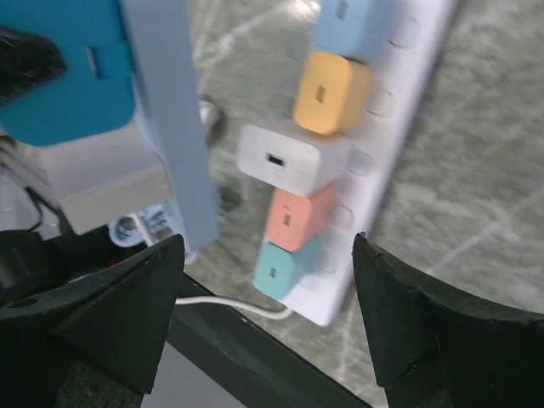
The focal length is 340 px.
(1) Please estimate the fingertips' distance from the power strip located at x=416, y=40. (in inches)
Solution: 6
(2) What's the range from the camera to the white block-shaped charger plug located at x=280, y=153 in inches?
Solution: 8
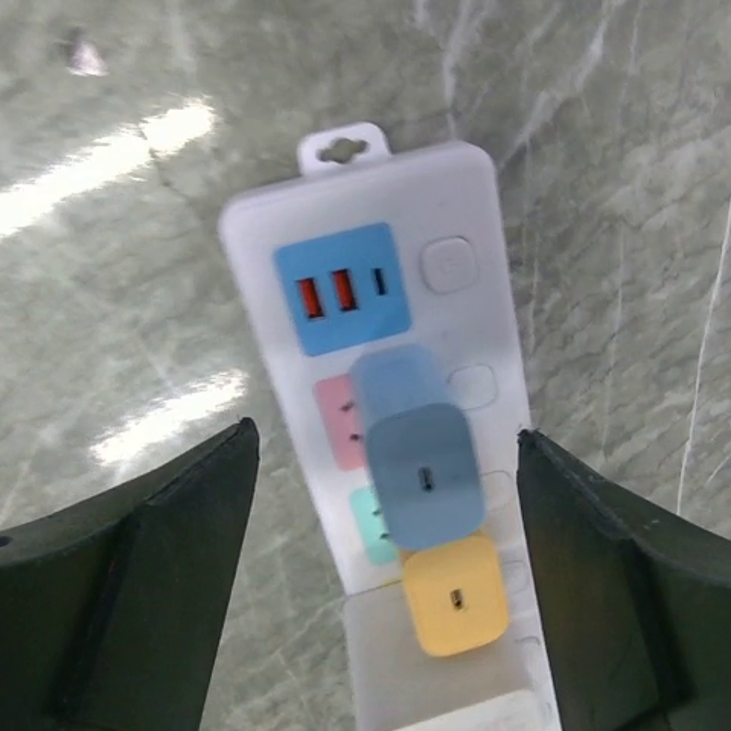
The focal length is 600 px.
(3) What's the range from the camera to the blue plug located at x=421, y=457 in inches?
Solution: 6
